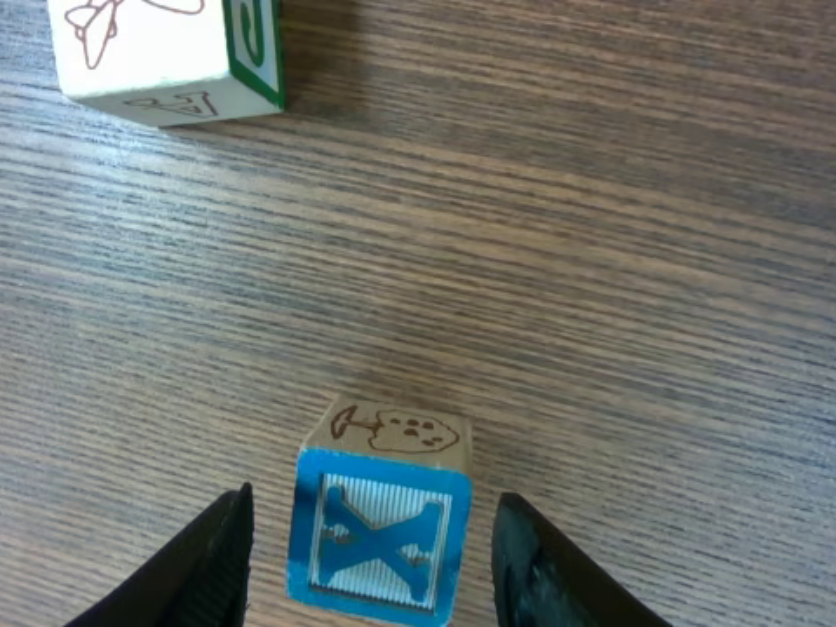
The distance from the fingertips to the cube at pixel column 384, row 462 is 1.7 cm.
